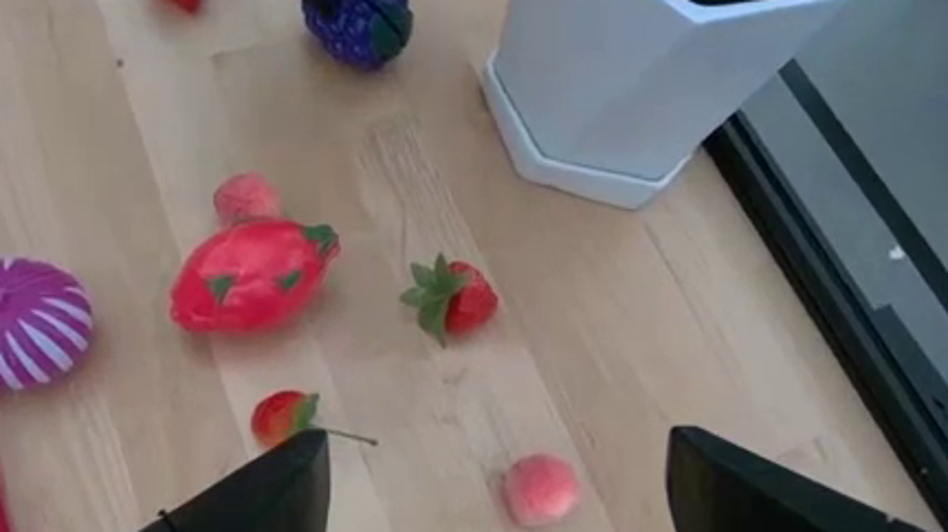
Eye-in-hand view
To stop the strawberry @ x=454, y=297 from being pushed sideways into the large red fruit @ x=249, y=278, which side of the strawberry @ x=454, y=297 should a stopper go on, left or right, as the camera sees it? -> left
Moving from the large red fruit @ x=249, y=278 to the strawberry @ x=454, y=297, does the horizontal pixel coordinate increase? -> yes
